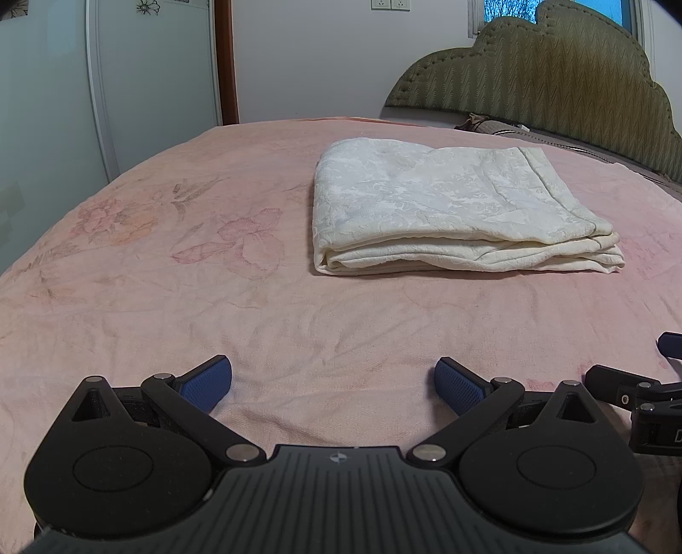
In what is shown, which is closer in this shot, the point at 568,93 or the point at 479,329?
the point at 479,329

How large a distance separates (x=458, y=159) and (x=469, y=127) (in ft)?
3.516

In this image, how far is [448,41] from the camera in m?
1.036

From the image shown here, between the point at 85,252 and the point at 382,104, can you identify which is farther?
the point at 382,104

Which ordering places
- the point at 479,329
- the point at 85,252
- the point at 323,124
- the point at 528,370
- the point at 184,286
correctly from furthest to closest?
the point at 323,124 > the point at 85,252 > the point at 184,286 > the point at 479,329 > the point at 528,370

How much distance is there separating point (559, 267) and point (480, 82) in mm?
1338

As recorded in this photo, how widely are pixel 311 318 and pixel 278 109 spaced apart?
147.2 centimetres

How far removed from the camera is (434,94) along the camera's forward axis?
1.172 metres

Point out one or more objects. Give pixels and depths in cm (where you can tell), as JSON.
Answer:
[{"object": "pink bedspread", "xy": [213, 307], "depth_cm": 18.3}, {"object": "dark pillow", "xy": [490, 124], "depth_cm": 106.2}, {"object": "white wardrobe door", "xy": [56, 107]}, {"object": "padded olive headboard", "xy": [554, 81], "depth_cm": 99.6}]

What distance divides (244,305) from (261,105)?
1.485 meters

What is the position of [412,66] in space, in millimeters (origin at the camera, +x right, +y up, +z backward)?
(321, 969, -1122)

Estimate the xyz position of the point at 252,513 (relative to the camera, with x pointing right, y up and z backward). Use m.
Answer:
(-0.015, -0.039, -0.044)

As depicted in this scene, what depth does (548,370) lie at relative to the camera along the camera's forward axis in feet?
0.472

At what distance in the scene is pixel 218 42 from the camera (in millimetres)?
1074

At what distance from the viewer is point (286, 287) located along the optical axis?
0.199 m

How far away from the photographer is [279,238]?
244 mm

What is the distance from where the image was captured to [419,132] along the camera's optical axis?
56.5 cm

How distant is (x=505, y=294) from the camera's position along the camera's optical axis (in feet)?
0.628
